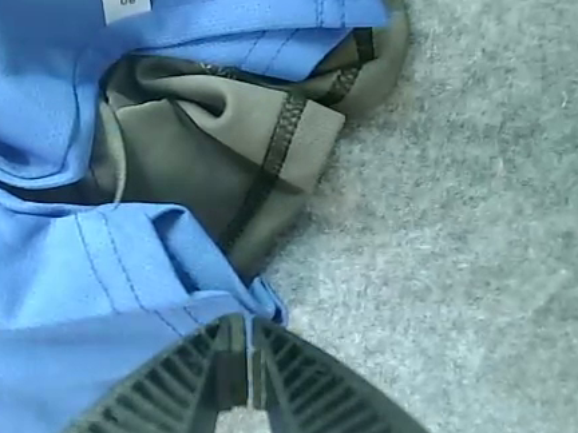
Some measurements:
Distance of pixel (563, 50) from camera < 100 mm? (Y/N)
N
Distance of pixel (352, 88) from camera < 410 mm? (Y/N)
Y
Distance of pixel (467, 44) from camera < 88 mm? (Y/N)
N
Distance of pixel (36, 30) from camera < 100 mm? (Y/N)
N
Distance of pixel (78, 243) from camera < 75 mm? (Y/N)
N
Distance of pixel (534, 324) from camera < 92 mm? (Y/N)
N
